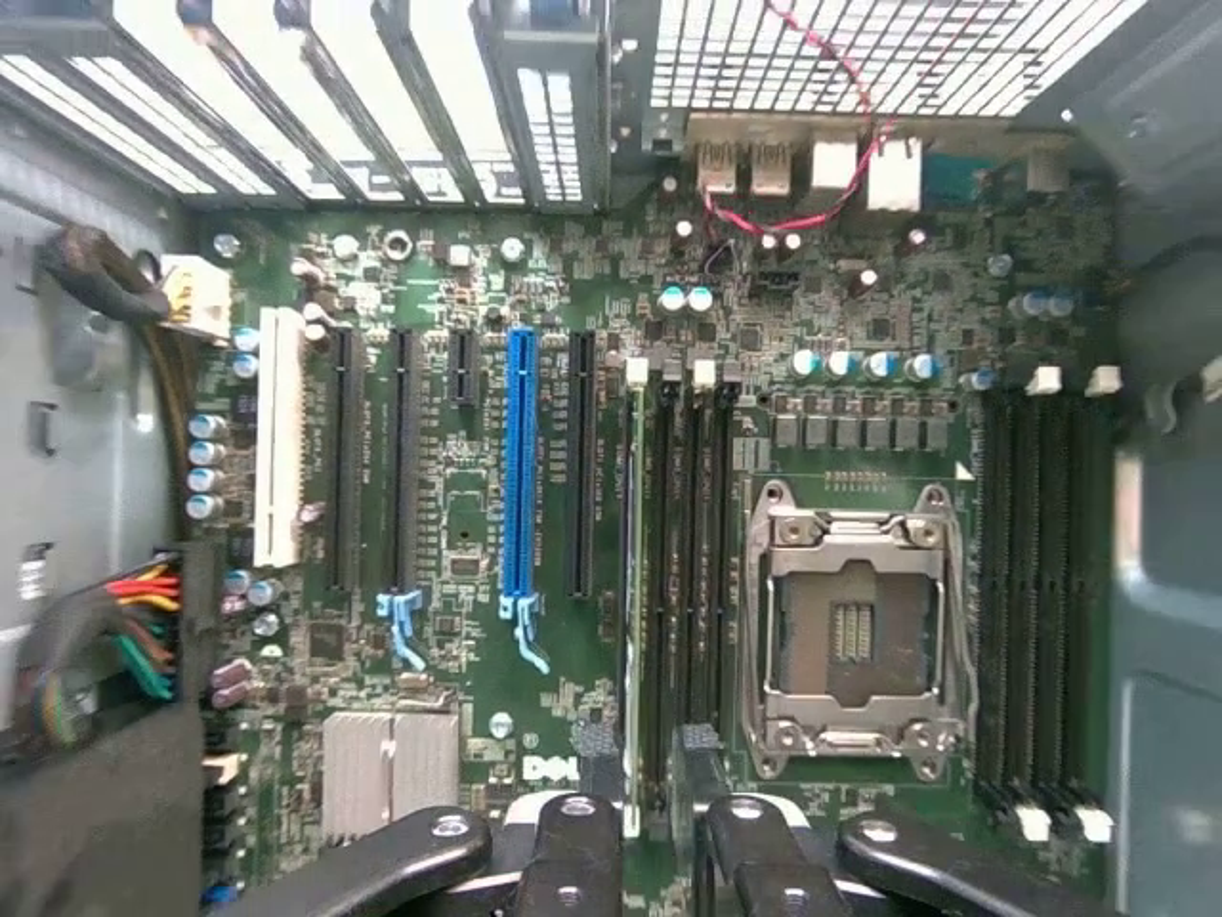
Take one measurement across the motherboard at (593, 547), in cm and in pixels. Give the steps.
True size ≈ 30.8 cm
Opposite edges: (229, 567), (1108, 521)
Apparent size = √((1108 − 229)² + (567 − 521)²) = 880 px
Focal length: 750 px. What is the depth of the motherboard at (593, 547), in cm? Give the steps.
Depth = focal length × true size / apparent size = 750 × 30.8 / 880 = 26.2 cm
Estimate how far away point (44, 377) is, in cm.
20.4
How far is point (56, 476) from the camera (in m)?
0.209
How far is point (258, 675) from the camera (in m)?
0.262
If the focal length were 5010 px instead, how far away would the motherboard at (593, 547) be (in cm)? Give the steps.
Depth = focal length × true size / apparent size = 5010 × 30.8 / 880 = 175.3 cm
